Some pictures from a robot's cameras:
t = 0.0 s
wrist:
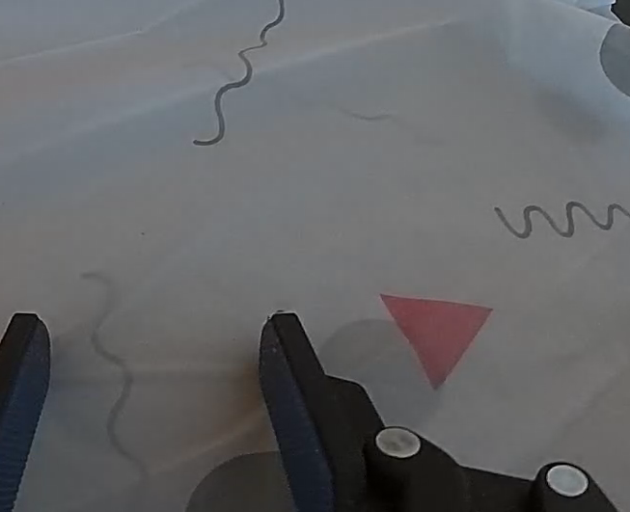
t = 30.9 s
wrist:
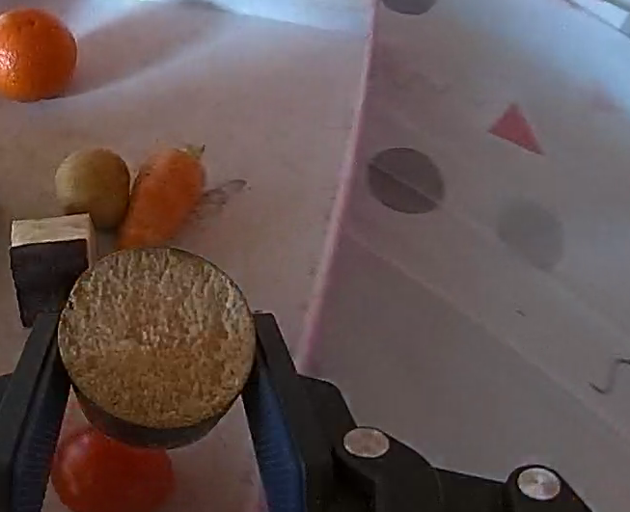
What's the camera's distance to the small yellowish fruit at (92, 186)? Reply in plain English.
It's roughly 175 mm from the lens.

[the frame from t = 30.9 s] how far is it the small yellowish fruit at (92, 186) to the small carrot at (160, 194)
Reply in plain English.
Looks like 22 mm.

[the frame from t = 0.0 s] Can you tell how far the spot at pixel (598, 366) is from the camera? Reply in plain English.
Depth: 142 mm.

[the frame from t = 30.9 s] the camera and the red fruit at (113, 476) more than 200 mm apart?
No.

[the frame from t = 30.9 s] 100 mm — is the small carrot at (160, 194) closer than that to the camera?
No.

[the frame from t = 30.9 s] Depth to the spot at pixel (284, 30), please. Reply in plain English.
About 254 mm.

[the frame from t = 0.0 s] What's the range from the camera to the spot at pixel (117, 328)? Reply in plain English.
It's 125 mm away.

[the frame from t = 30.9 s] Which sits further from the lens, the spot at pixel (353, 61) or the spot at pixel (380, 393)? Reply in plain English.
The spot at pixel (353, 61) is further.

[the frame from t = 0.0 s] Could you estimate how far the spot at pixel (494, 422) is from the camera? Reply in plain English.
Maybe 129 mm.

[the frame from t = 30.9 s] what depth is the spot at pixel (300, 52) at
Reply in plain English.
Around 247 mm.

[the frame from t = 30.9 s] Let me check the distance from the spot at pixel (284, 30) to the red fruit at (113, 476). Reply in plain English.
They're about 201 mm apart.

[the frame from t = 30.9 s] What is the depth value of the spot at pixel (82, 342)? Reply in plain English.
The depth is 97 mm.

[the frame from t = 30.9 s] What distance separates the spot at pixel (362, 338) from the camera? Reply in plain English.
The camera is 189 mm from the spot at pixel (362, 338).

